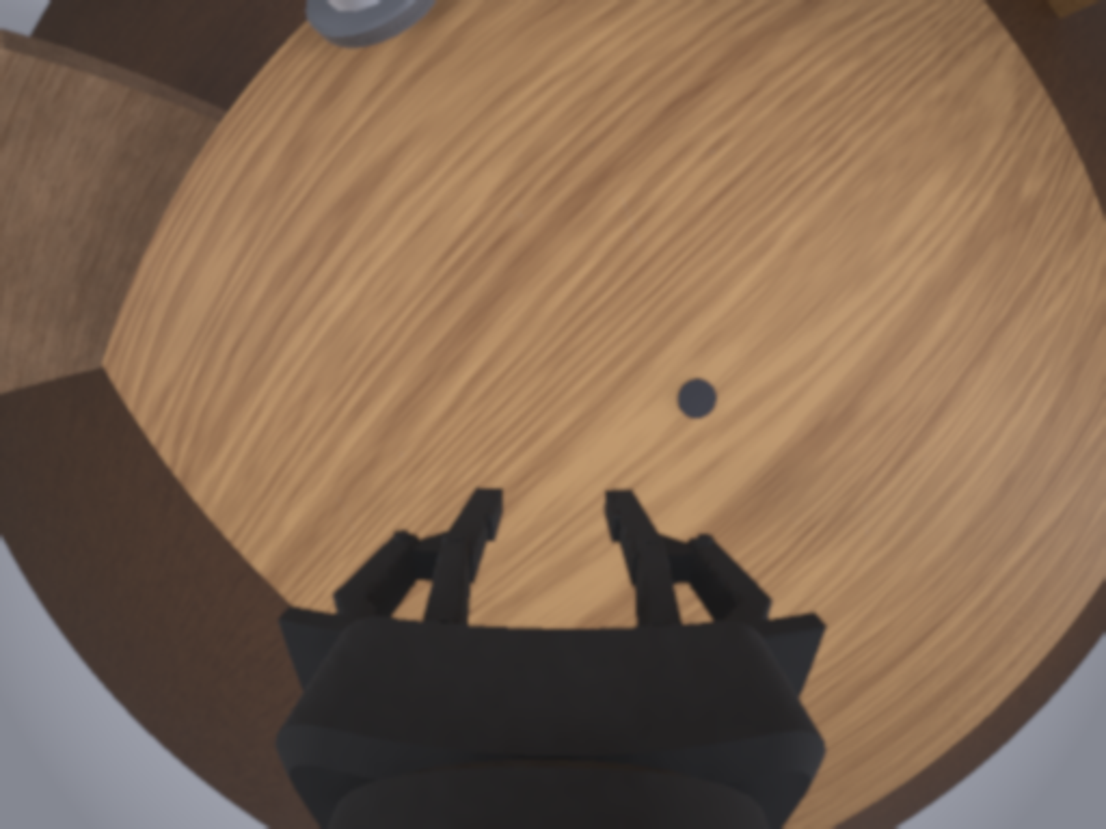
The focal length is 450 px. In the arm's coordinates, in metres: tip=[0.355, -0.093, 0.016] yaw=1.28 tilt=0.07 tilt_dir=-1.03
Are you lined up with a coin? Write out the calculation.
Coin: pixel (696, 398)
Where the gripper would land: (562, 432)
Gap right in the picture ≈ 0.073 m
Gap up in the picture ≈ 0.021 m
Picture right, in the arm's axes = (cos(yaw), sin(yaw)) = (cos(1.28), sin(1.28)) = (0.287, 0.958)
Picture up, in the arm's axes = (-sin(yaw), cos(yaw)) = (-0.958, 0.287)
Move = gap right · picture right + gap up · picture up = 0.073 · (0.287, 0.958) + 0.021 · (-0.958, 0.287) = (0.001, 0.076) m
Goal = tip + move = (0.355, -0.093) + (0.001, 0.076) = (0.356, -0.017) m
Length of the move = √(0.001² + 0.076²) = 0.076 m
Lined up (within 0.02 m)? 0.076 ≥ 0.02, so no
